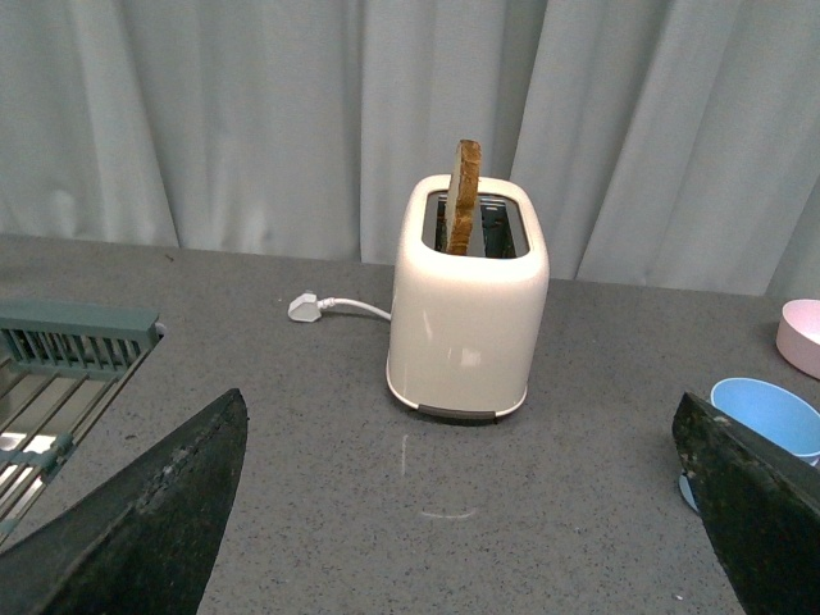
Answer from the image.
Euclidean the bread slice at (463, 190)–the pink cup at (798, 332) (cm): 44.5
